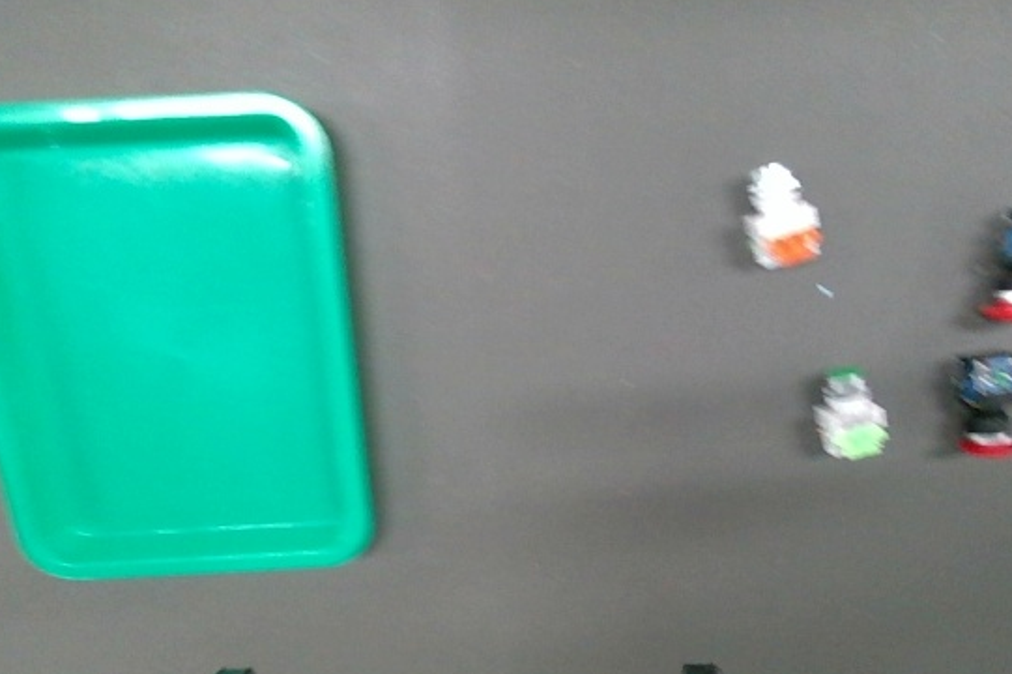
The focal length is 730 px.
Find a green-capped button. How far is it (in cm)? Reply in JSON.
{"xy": [850, 416], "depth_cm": 53.1}
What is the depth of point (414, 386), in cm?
54.2
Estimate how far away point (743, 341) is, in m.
0.54
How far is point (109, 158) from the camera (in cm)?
48.8
